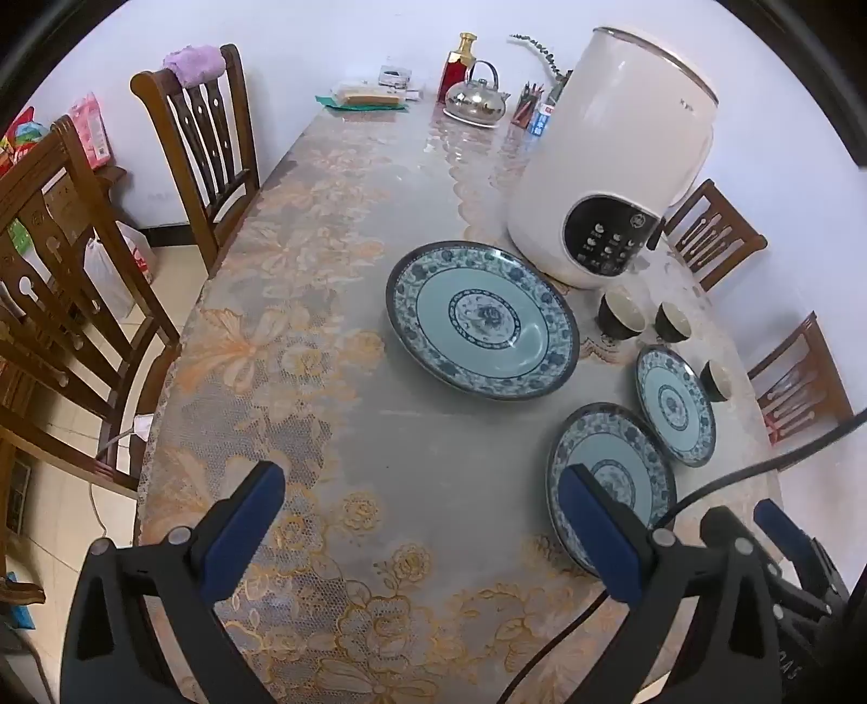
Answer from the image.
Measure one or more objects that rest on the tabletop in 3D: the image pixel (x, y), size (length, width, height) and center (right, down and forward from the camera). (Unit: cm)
blue floral plate: [478, 317]; [17.3, 16.2, 1.6]; [4.6, -3.4, 28.8] cm

